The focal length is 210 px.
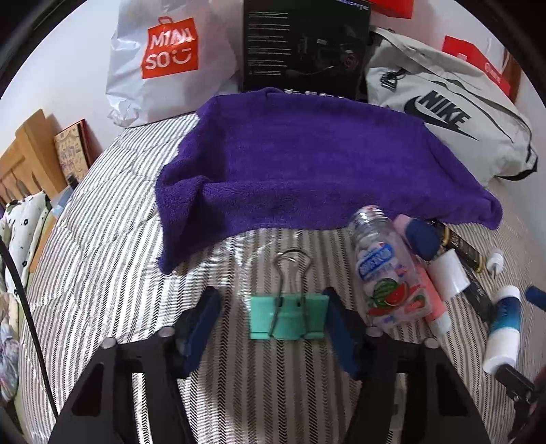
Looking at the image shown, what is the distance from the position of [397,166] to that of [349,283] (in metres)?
0.168

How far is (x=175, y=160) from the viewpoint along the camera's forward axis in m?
0.138

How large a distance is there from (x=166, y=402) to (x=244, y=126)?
0.872 ft

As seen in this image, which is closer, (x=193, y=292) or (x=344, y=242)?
(x=193, y=292)

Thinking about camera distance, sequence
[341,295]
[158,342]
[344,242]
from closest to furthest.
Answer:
1. [158,342]
2. [341,295]
3. [344,242]

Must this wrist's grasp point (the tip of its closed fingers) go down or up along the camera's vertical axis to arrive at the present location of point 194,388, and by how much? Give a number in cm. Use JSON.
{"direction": "down", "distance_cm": 4.9}

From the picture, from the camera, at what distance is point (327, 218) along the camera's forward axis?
0.143 m

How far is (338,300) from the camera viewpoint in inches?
3.95

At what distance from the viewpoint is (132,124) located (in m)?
0.265

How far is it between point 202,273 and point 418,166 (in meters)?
0.275

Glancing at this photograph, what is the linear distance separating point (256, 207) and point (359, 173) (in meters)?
0.121

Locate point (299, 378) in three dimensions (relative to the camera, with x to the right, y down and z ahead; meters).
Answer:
(0.016, 0.076, 0.094)

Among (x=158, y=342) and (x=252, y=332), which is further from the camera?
(x=252, y=332)

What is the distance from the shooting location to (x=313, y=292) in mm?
125

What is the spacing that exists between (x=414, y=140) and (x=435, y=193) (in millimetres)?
185

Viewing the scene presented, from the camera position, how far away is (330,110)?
25.4cm

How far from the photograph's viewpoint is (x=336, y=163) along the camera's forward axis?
7.75 inches

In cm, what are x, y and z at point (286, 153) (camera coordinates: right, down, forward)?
(1.7, -8.5, 20.1)

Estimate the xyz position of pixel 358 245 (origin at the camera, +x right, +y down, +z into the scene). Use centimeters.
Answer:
(5.6, 0.5, 12.5)

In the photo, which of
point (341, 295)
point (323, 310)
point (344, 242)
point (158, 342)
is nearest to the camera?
point (158, 342)

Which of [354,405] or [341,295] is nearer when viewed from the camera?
[354,405]

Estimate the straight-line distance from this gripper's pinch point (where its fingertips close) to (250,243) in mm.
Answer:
36

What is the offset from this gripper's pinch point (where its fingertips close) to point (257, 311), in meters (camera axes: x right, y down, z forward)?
(-0.006, 0.004, -0.026)

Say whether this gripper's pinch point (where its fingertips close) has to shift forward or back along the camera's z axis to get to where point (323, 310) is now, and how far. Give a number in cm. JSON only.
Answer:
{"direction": "back", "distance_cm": 2.7}

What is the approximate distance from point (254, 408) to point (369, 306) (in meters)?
0.088

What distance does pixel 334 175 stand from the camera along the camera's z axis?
0.604ft

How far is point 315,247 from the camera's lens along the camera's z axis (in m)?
0.144
